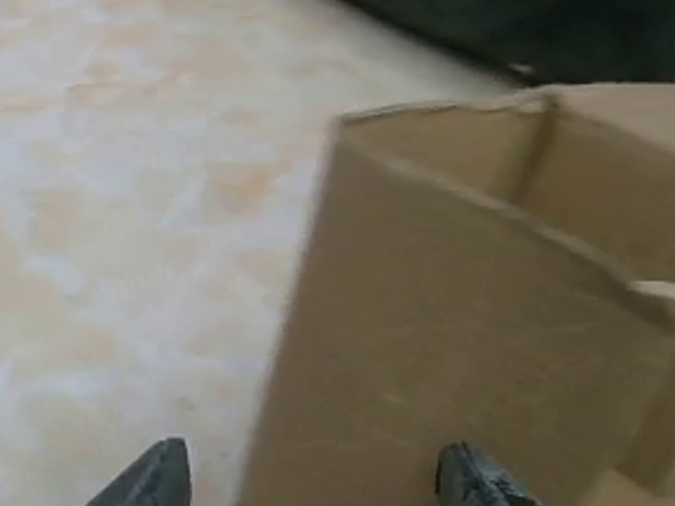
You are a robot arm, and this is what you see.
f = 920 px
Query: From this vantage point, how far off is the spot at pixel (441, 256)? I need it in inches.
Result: That's 5.5 in.
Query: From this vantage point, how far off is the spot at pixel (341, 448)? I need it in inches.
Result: That's 6.3 in.
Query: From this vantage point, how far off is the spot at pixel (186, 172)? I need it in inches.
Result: That's 17.0 in.
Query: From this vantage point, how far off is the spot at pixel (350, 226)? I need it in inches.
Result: That's 5.8 in.
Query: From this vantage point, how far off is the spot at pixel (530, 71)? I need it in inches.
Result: That's 24.1 in.
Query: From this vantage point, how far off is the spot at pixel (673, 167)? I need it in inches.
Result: That's 6.7 in.
